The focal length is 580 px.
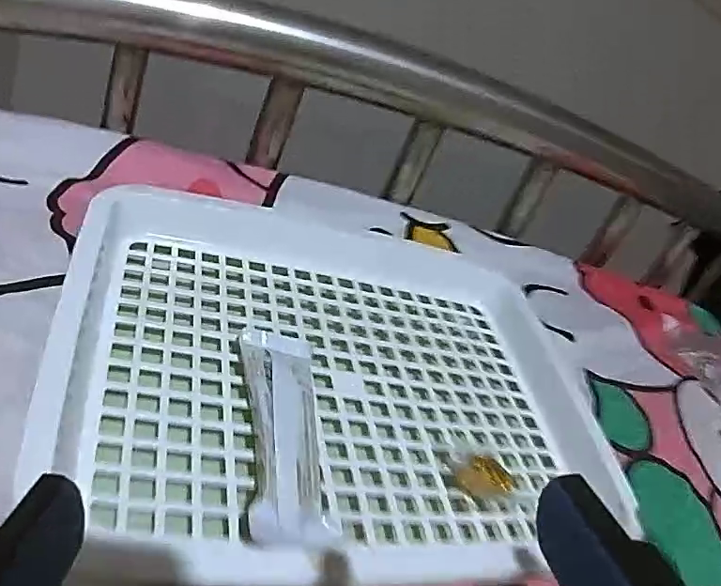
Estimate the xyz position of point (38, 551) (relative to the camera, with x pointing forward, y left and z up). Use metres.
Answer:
(0.081, 0.055, -0.045)

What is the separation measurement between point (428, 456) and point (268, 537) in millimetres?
116

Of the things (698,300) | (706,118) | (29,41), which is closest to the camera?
(698,300)

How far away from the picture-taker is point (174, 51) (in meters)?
0.41

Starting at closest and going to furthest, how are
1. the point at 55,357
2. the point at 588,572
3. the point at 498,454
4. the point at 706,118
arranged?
the point at 588,572
the point at 55,357
the point at 498,454
the point at 706,118

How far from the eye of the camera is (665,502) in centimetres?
36.3

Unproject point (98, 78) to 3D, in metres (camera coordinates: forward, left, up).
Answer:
(1.356, 0.687, 0.583)

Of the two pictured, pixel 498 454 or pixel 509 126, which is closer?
pixel 498 454

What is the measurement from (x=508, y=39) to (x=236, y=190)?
4.398ft

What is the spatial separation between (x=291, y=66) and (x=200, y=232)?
0.558 ft

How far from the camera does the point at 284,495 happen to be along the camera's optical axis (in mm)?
230

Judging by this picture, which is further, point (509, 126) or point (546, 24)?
point (546, 24)

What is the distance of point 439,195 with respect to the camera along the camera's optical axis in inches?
69.32

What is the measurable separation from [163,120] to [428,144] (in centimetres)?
113.6

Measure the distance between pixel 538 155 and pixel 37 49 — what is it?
4.398 ft

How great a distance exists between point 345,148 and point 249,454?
1.43m

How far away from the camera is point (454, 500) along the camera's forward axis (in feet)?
0.93

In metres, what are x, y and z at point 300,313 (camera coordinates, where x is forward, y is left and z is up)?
(0.353, 0.036, -0.012)

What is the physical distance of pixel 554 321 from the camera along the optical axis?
0.49 metres

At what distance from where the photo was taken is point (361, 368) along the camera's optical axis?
33.7 cm

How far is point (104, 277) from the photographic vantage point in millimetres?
303

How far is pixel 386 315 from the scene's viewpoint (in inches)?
15.21
